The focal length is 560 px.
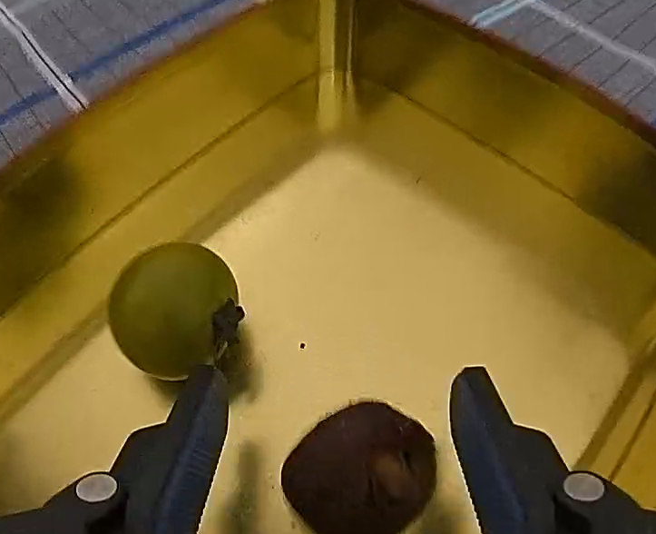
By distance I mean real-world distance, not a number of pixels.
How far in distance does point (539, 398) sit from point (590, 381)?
1.8 cm

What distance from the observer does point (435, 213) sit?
185 mm

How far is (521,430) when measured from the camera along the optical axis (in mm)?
91

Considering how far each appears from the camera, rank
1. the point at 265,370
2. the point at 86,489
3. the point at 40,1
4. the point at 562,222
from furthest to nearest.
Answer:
the point at 40,1 → the point at 562,222 → the point at 265,370 → the point at 86,489

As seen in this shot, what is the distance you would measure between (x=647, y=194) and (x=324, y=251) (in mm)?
107

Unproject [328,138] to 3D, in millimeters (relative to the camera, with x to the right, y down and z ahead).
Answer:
(0, -48, 204)

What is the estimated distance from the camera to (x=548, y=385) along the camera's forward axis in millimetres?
153

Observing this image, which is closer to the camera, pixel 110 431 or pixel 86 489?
pixel 86 489

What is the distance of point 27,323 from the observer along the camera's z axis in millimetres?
164

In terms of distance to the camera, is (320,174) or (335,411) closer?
(335,411)

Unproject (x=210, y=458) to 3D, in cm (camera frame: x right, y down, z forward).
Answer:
(-2.3, 3.7, 10.3)

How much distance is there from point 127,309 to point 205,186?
69mm

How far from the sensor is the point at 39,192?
0.492 ft

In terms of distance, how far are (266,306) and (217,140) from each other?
71 millimetres

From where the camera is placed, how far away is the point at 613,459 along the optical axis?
13.8cm

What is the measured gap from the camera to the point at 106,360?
0.159m

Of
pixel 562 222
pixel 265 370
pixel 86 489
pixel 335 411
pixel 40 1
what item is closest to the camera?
pixel 86 489

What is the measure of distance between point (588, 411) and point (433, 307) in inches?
2.27

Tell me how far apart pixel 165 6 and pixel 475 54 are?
175 millimetres

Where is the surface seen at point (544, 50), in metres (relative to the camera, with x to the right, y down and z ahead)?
(0.104, -0.103, 0.238)

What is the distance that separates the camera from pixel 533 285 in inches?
6.69

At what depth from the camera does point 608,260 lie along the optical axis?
0.569 feet
